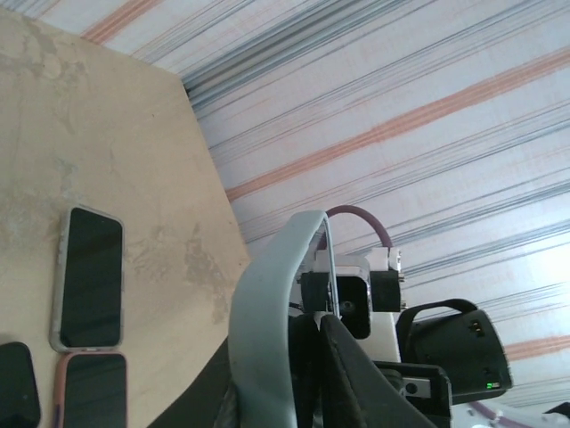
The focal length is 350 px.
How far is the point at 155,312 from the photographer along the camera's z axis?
1.464ft

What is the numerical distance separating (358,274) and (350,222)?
0.592m

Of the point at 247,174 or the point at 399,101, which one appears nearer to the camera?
the point at 399,101

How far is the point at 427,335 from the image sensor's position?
260mm

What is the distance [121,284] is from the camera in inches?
15.62

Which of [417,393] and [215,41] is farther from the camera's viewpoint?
[215,41]

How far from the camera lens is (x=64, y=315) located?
32.5 cm

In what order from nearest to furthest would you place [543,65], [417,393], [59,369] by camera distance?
[417,393]
[59,369]
[543,65]

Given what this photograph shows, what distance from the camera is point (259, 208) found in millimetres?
811

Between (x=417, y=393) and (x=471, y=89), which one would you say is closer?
(x=417, y=393)

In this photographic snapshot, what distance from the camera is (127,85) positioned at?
559 mm

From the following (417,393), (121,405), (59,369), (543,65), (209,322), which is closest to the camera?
(417,393)

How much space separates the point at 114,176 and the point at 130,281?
14.3 cm

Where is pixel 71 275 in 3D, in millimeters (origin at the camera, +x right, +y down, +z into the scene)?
(-210, 63, 345)

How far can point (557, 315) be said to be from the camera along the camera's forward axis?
0.688 metres

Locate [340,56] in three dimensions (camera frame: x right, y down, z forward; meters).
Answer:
(0.122, -0.320, 0.713)

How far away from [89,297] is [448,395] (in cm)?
33.6

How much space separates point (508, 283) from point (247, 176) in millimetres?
598

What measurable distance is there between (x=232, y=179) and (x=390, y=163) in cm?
35.7

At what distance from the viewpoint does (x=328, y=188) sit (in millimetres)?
764

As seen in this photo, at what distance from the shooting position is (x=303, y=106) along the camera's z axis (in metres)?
0.749

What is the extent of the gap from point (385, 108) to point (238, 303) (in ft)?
2.339

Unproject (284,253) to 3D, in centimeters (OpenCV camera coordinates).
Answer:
(0.1, 1.0, 8.2)
